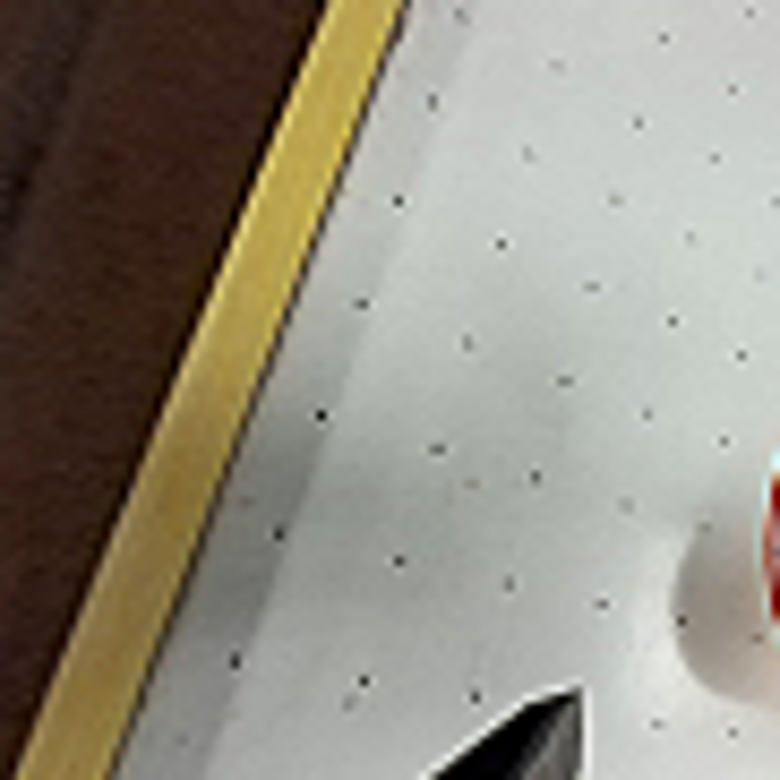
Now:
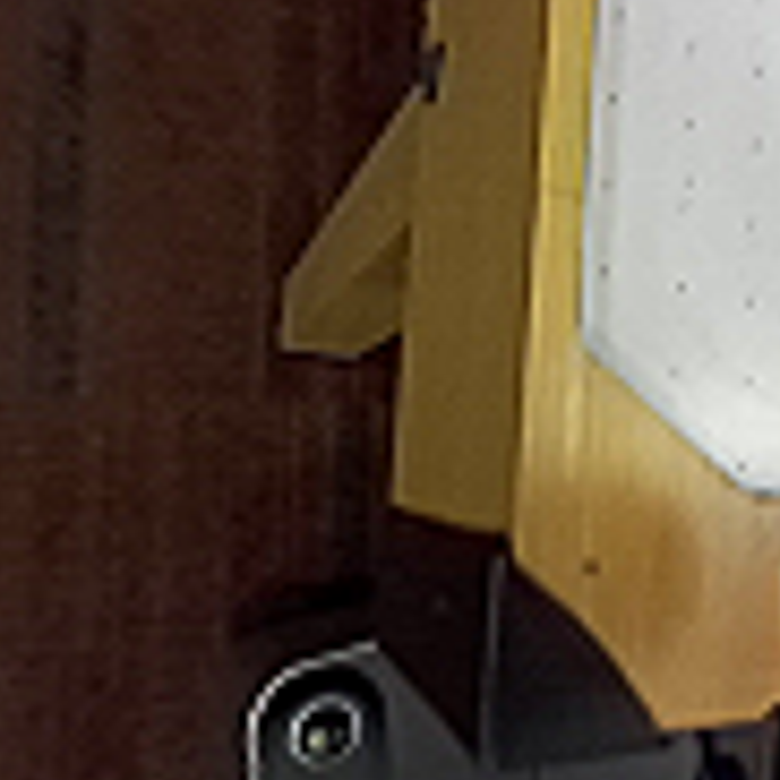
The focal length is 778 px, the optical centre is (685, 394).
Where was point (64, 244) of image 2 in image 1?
out of view
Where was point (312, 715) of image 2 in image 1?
out of view
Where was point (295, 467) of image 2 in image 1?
hidden
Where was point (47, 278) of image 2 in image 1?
out of view
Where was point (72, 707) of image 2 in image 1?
out of view
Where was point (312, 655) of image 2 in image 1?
out of view
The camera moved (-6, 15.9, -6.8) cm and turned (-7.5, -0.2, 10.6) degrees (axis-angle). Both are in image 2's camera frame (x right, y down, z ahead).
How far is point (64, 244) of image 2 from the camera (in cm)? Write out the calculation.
Same point in image 1: out of view, so can't triangulate
Depth ~ 77.1 cm
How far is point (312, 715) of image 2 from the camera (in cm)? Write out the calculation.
Same point in image 1: out of view, so can't triangulate
Depth ~ 62.0 cm
